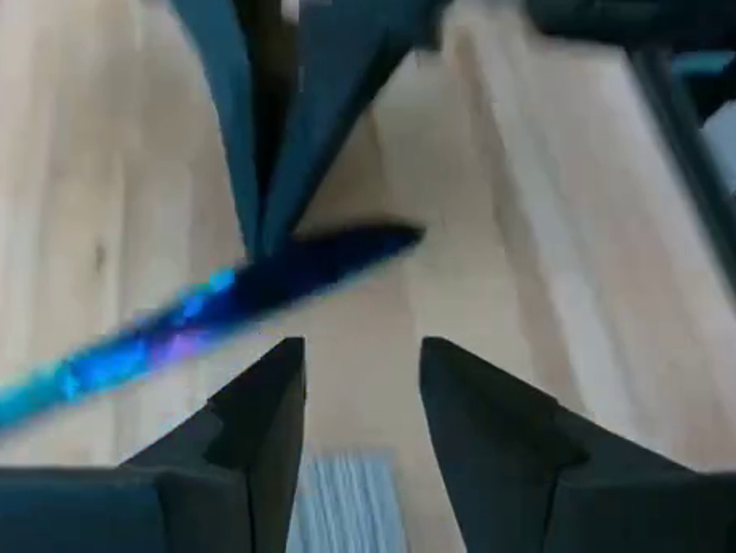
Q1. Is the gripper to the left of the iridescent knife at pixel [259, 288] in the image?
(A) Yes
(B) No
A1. B

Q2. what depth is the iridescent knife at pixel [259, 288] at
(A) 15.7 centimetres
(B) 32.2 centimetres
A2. A

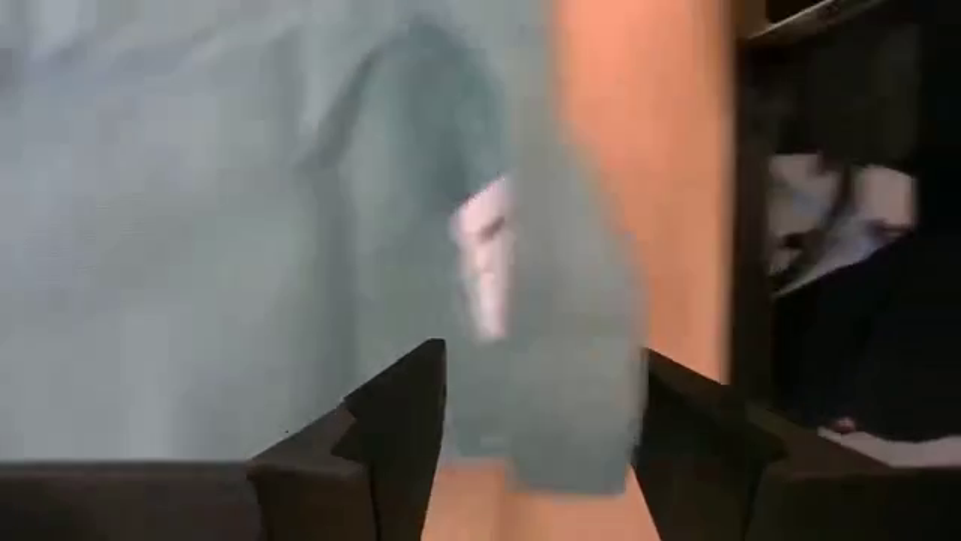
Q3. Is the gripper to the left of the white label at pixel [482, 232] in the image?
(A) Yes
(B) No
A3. B

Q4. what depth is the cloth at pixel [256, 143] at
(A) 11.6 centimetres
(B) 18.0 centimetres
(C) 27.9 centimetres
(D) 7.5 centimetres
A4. A

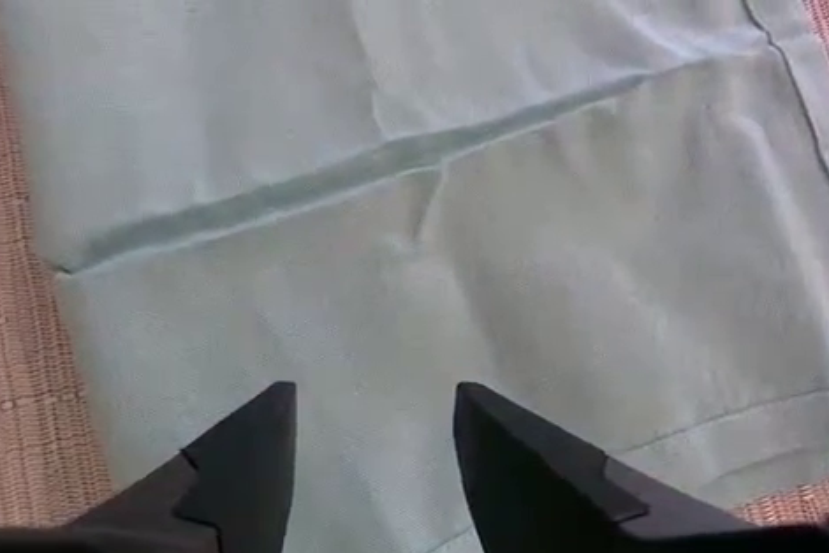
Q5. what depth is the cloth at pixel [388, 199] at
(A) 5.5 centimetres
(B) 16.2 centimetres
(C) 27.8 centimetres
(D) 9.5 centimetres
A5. B

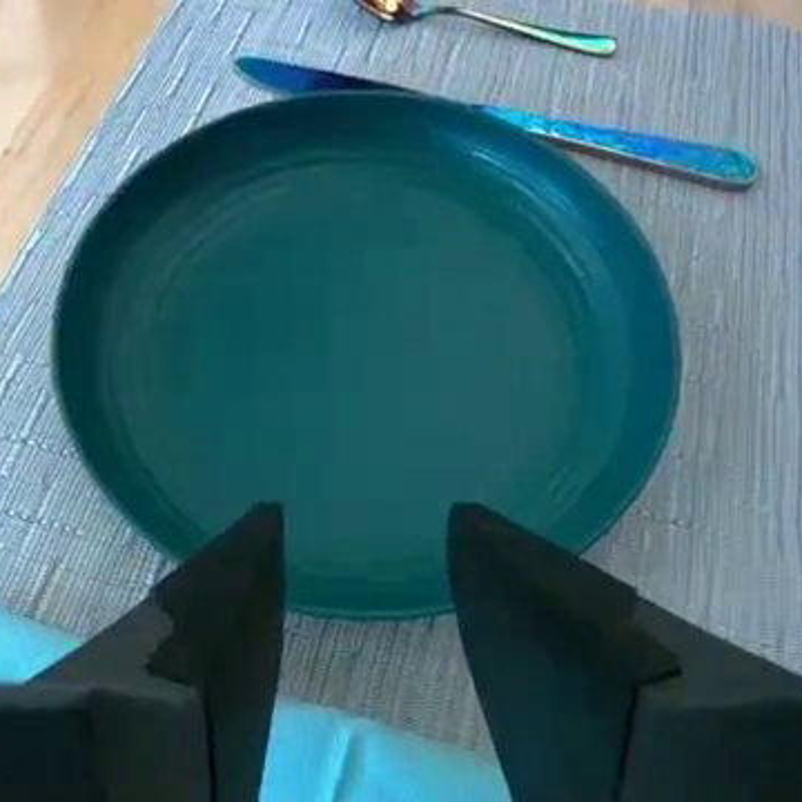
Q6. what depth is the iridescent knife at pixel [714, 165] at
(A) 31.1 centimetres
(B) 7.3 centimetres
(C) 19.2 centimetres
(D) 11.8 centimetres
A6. A

